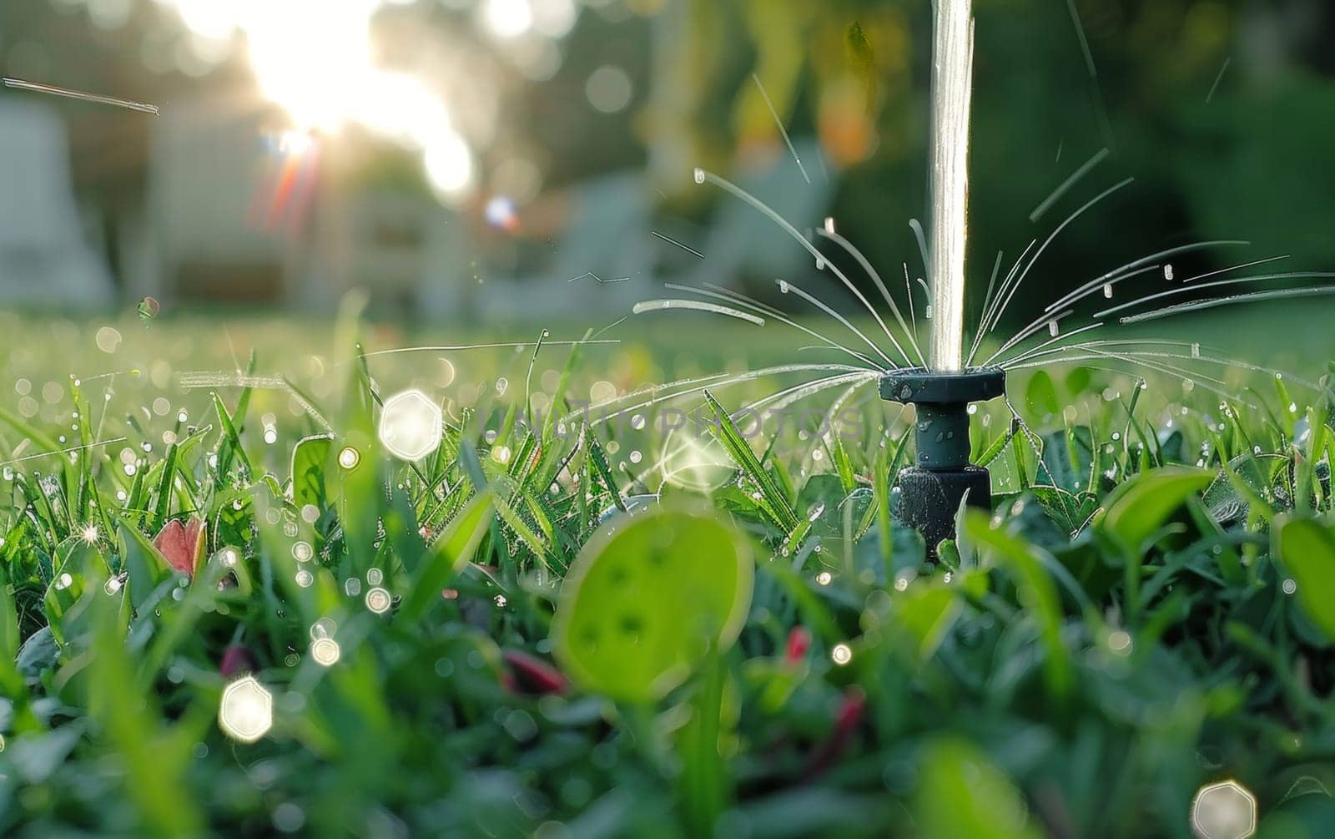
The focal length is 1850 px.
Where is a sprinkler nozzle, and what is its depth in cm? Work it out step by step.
Location: (941, 447)
Edge pixels: (934, 558), (945, 373)
Size in pixels = sqrt((945 - 934)^2 + (558 - 373)^2) = 185 px
Actual size: about 5.9 cm
Distance from the camera = focal length * actual size / size in pixels = 1850 * 5.9 / 185 = 59.0 cm
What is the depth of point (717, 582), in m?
0.431
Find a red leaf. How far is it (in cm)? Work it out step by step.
Location: (838, 732)
Edge pixels: (811, 779), (861, 689)
Size in pixels = sqrt((861 - 811)^2 + (779 - 689)^2) = 103 px
Actual size: about 2.4 cm
Distance from the camera = focal length * actual size / size in pixels = 1850 * 2.4 / 103 = 43.1 cm
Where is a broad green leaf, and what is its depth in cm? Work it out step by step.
Location: (651, 603)
Edge pixels: (567, 672), (736, 533)
Size in pixels = sqrt((736 - 567)^2 + (672 - 533)^2) = 219 px
Actual size: about 5.1 cm
Distance from the camera = focal length * actual size / size in pixels = 1850 * 5.1 / 219 = 43.1 cm
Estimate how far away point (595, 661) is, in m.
0.430
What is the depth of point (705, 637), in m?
0.435
